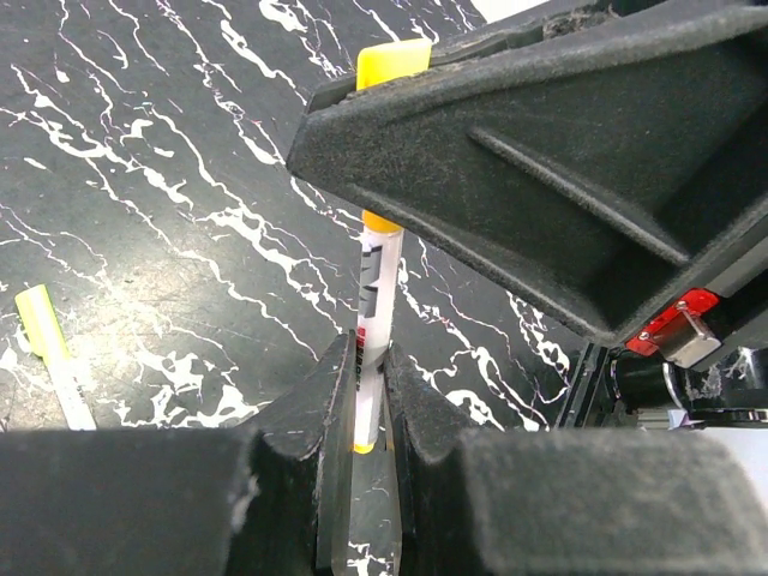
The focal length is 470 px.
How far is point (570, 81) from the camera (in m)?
0.082
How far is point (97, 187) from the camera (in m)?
0.270
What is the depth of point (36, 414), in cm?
23.0
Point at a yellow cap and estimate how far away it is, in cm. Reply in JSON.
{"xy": [36, 309], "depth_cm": 23.4}
